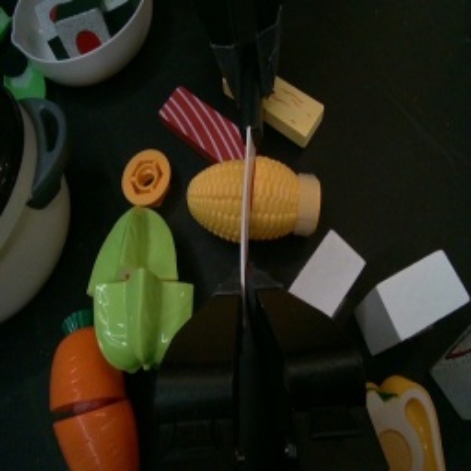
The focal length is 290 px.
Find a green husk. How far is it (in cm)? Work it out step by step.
Pixel: (129, 304)
Endpoints: (92, 298), (176, 281)
Size in the image = √((176 - 92)² + (298 - 281)²) = 86 px
Real size ≈ 4.0 cm
Distance = focal length × real size / size in the image = 290 × 4.0 / 86 = 13.5 cm
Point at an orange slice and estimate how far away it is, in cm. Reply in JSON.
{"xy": [151, 179], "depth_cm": 20.3}
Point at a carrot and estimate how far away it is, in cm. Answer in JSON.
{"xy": [81, 396], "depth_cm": 13.4}
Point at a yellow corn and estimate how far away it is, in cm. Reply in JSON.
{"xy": [278, 199], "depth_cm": 15.8}
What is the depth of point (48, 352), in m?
0.175
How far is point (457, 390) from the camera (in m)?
0.141
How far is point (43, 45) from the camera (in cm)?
24.8
